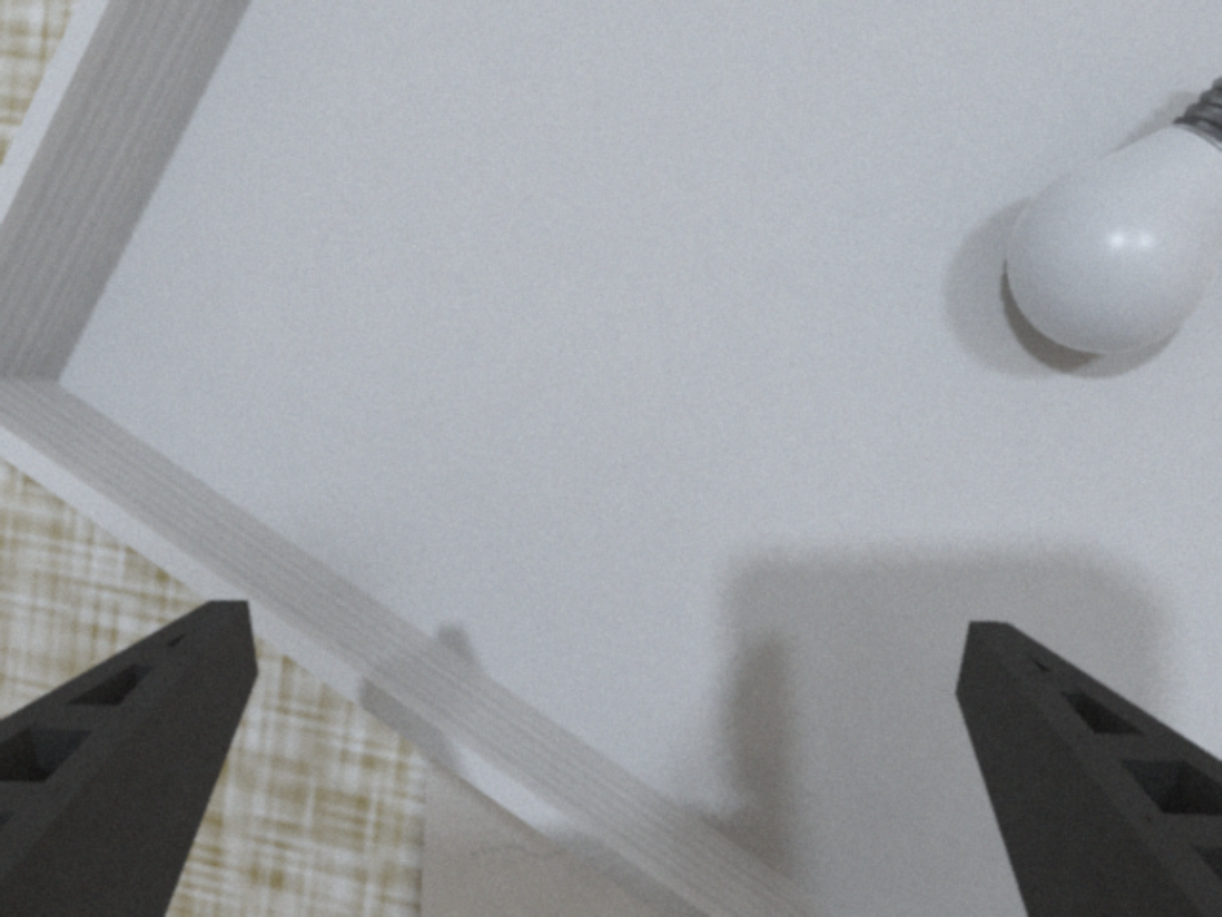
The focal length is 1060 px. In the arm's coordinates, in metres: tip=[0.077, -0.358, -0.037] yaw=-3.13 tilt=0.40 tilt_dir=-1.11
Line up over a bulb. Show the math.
Bulb: pixel (1125, 237)
Going straight down, the gripper lands at: (672, 559)
Offset right in the image ≈ 0.056 m
Offset up in the image ≈ 0.046 m
Image right, in the arm's axes = (cos(yaw), sin(yaw)) = (cos(-3.13), sin(-3.13)) = (-1.000, -0.012)
Image up, in the arm's axes = (-sin(yaw), cos(yaw)) = (0.012, -1.000)
Move = offset right × image right + offset up × image up = 0.056 × (-1.000, -0.012) + 0.046 × (0.012, -1.000) = (-0.055, -0.047) m
Goal = tip + move = (0.077, -0.358) + (-0.055, -0.047) = (0.022, -0.405) m
Distance to move = √((-0.055)² + (-0.047)²) = 0.072 m
Lined up already (within 0.02 m)? 0.072 ≥ 0.02, so no
